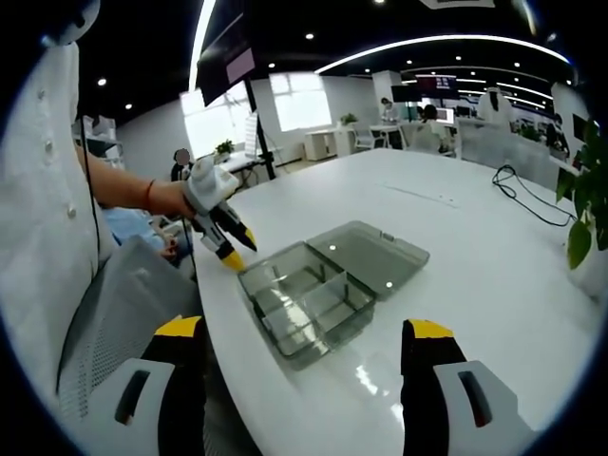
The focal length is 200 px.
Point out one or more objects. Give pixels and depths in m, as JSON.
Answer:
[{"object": "box", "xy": [309, 299], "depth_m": 0.217}]

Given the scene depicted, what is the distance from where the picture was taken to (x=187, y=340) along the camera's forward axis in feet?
0.25

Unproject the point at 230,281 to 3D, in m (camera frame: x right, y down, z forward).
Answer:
(-0.132, 0.088, 0.335)

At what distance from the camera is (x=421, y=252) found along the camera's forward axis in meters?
0.26

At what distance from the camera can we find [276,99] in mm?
4358

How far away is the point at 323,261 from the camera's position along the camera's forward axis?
282mm

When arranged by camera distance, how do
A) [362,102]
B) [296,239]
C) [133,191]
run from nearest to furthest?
[133,191], [296,239], [362,102]

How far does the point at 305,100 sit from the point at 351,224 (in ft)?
18.43

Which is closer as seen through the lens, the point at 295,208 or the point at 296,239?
the point at 296,239

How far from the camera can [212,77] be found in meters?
0.81

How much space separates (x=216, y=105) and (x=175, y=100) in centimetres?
110.8

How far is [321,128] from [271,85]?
1.87 m

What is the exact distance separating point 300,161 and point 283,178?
4538mm

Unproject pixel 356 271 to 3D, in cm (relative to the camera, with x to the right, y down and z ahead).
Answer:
(7.1, 5.3, 26.4)

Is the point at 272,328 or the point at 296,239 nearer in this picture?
the point at 272,328

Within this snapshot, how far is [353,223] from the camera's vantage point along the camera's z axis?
0.36 meters

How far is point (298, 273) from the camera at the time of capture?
320 millimetres

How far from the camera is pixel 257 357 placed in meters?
0.20
